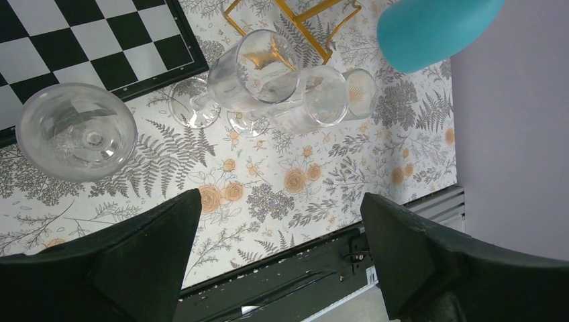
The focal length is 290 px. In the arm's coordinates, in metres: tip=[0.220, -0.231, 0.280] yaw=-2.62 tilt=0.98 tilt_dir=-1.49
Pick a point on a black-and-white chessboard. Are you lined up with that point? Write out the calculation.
Black-and-white chessboard: pixel (117, 45)
Spot straight below the gripper: (173, 173)
Error right in the picture: about -0.065 m
Error up in the picture: about 0.147 m
Picture right, in the arm's axes = (cos(yaw), sin(yaw)) = (cos(-2.62), sin(-2.62)) = (-0.867, -0.498)
Picture up, in the arm's axes = (-sin(yaw), cos(yaw)) = (0.498, -0.867)
Move = error right * picture right + error up * picture up = -0.065 * (-0.867, -0.498) + 0.147 * (0.498, -0.867) = (0.130, -0.095) m
New position = tip + move = (0.220, -0.231) + (0.130, -0.095) = (0.350, -0.326) m
Distance to move = sqrt(0.130^2 + (-0.095)^2) = 0.161 m
Lined up (within 0.02 m)? 0.161 >= 0.02, so no
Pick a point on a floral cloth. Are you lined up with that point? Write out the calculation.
Floral cloth: pixel (283, 182)
Spot straight below the gripper: (173, 173)
Error right in the picture: about 0.167 m
Error up in the picture: about -0.020 m
Picture right, in the arm's axes = (cos(yaw), sin(yaw)) = (cos(-2.62), sin(-2.62)) = (-0.867, -0.498)
Picture up, in the arm's axes = (-sin(yaw), cos(yaw)) = (0.498, -0.867)
Move = error right * picture right + error up * picture up = 0.167 * (-0.867, -0.498) + (-0.020) * (0.498, -0.867) = (-0.155, -0.066) m
New position = tip + move = (0.220, -0.231) + (-0.155, -0.066) = (0.065, -0.297) m
Distance to move = sqrt((-0.155)^2 + (-0.066)^2) = 0.168 m
Lined up (within 0.02 m)? 0.168 >= 0.02, so no
